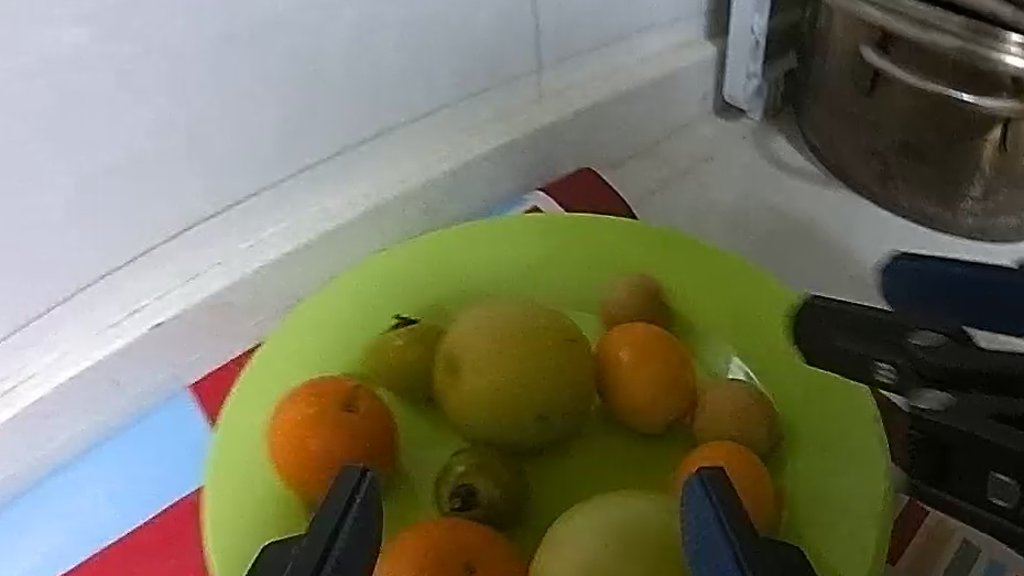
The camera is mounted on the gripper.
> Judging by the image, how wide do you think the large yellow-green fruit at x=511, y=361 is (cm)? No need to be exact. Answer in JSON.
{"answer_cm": 5}
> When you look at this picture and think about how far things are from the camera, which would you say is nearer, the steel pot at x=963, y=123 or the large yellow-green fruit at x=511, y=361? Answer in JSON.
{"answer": "large yellow-green fruit"}
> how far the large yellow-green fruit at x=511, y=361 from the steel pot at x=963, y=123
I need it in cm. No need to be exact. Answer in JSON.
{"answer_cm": 24}
